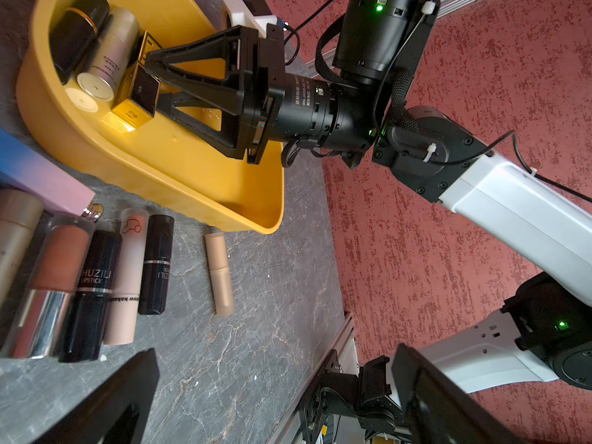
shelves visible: no
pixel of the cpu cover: not in the image
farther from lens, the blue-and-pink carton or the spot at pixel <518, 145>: spot at pixel <518, 145>
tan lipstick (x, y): <219, 273>
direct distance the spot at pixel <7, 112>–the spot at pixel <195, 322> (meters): 0.202
